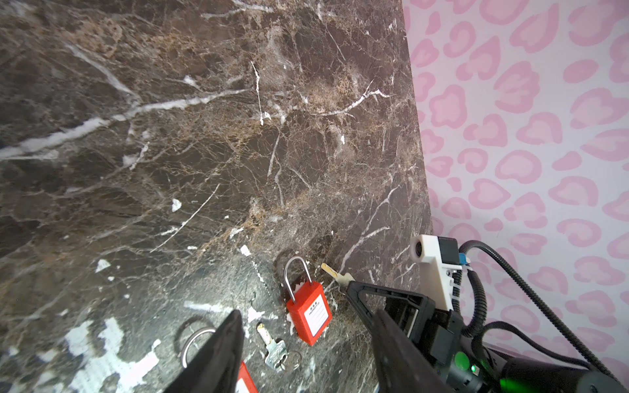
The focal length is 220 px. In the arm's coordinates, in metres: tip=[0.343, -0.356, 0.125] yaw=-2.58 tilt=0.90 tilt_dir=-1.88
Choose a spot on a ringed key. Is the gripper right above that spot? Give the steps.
Ringed key: at (274, 347)
Spot straight below the gripper: (204, 272)
Offset right in the picture: about 0.068 m
Offset up in the picture: about -0.081 m
Picture right, in the arm's axes = (cos(yaw), sin(yaw)) = (cos(-2.58), sin(-2.58)) = (-0.846, -0.533)
Picture up, in the arm's axes = (-sin(yaw), cos(yaw)) = (0.533, -0.846)
Move = offset right * picture right + offset up * picture up = 0.068 * (-0.846, -0.533) + (-0.081) * (0.533, -0.846) = (-0.101, 0.032) m
Target = tip + move = (0.343, -0.356) + (-0.101, 0.032) = (0.242, -0.324) m
Distance to move = sqrt((-0.101)^2 + 0.032^2) = 0.106 m
Lined up (within 0.02 m)? 0.106 >= 0.02, so no
